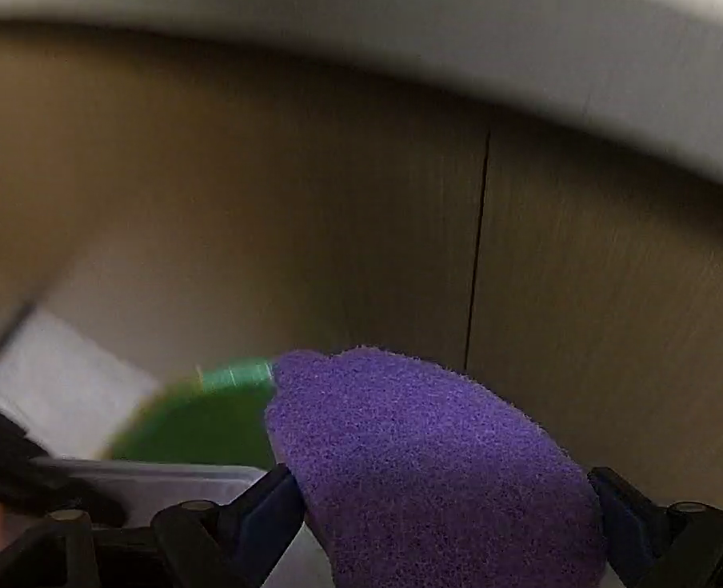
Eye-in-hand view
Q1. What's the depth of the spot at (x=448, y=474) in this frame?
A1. 12.1 centimetres.

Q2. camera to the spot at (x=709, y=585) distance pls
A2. The camera is 6.3 centimetres from the spot at (x=709, y=585).

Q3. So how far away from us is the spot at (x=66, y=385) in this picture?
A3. Somewhere near 90.4 centimetres.

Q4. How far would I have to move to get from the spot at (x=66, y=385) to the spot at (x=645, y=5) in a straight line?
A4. About 98.3 centimetres apart.

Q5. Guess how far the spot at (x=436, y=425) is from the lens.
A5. Looks like 13.1 centimetres.

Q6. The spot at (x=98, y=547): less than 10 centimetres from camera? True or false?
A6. True.

